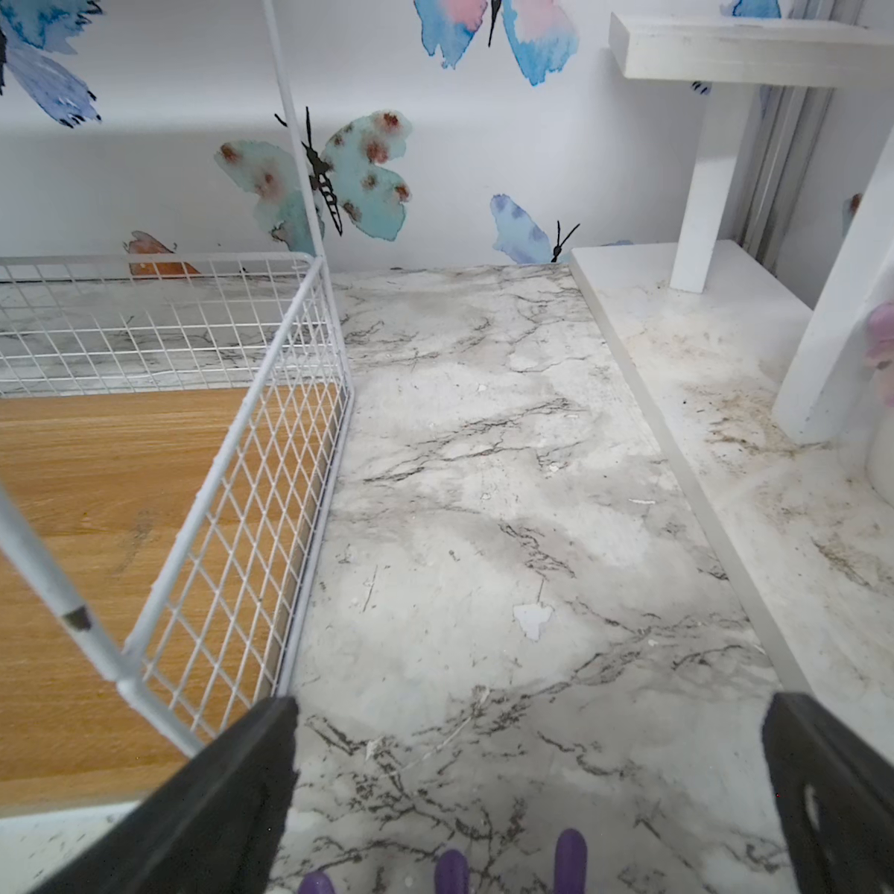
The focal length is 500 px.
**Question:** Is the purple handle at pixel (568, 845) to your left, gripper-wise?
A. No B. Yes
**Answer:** A

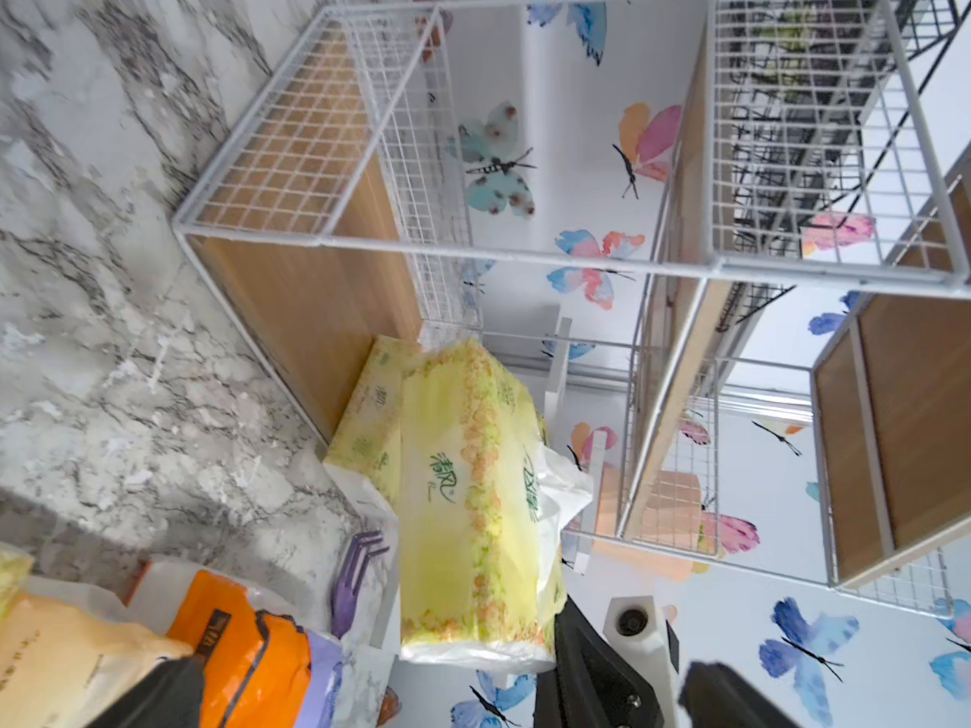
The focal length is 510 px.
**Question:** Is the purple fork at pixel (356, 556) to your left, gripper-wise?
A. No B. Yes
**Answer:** B

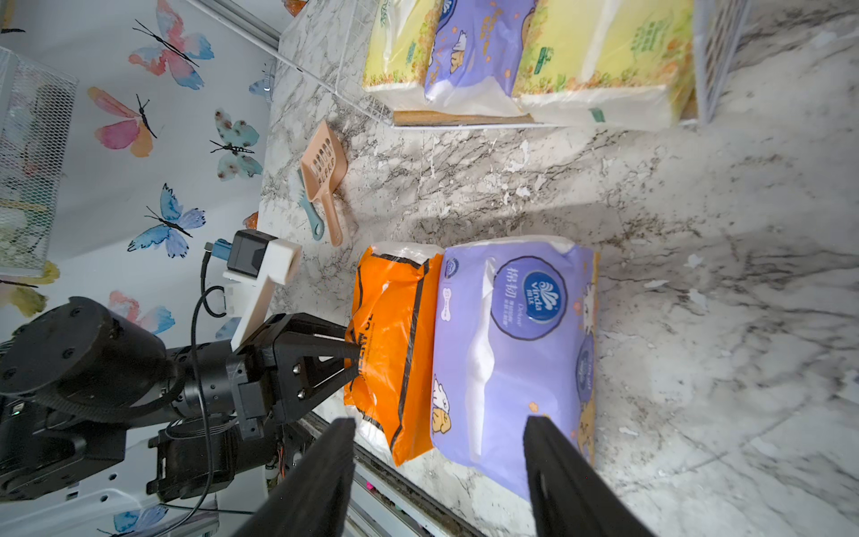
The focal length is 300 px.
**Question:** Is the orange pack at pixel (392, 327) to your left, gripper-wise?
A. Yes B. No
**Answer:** A

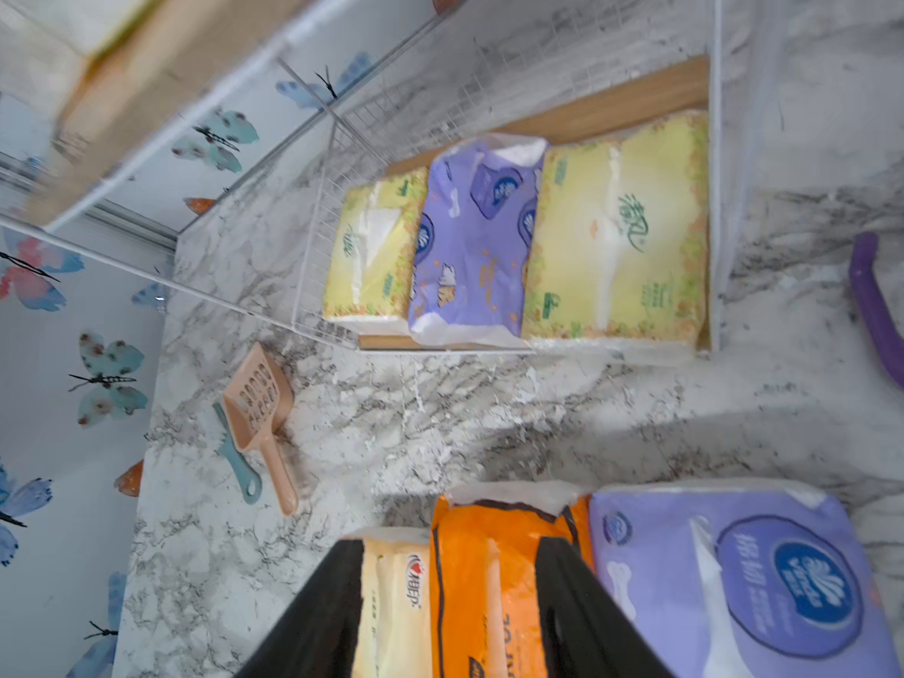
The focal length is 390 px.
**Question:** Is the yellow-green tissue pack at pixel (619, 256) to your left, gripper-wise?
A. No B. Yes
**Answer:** A

